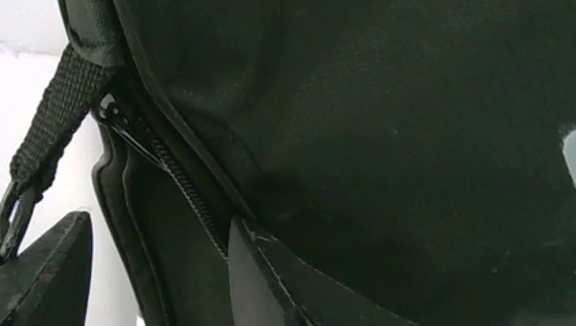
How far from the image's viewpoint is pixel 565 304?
0.224 m

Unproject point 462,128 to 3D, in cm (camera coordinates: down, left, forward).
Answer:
(-1.1, -5.2, 19.5)

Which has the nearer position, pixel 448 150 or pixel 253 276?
pixel 253 276

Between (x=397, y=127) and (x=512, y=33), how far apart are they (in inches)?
2.04

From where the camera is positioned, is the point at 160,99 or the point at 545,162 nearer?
the point at 160,99

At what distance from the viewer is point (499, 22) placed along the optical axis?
199mm

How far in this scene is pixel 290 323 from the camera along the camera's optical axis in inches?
3.28

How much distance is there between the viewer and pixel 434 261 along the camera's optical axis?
0.197m

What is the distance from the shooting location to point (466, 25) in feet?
0.634

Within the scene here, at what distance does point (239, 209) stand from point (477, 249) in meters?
0.091

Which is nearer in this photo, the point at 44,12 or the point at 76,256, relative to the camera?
the point at 76,256

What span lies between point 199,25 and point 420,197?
8.9 centimetres

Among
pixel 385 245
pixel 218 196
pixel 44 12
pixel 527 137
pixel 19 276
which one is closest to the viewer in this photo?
pixel 19 276

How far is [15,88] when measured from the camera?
76.9 centimetres

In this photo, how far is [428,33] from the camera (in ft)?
0.614

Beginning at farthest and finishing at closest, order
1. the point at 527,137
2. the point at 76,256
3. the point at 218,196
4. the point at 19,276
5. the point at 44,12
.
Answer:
1. the point at 44,12
2. the point at 527,137
3. the point at 218,196
4. the point at 76,256
5. the point at 19,276

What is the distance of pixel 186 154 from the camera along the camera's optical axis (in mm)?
141

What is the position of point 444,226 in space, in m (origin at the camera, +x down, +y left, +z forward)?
(0.020, -0.047, 0.197)

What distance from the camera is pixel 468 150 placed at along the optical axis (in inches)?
7.77

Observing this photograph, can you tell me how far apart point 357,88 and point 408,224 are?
4.5 centimetres

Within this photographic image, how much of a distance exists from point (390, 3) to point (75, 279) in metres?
0.123

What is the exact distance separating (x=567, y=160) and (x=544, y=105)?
22 mm

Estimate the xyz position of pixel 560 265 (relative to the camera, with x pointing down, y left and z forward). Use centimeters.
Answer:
(3.5, -9.0, 22.2)
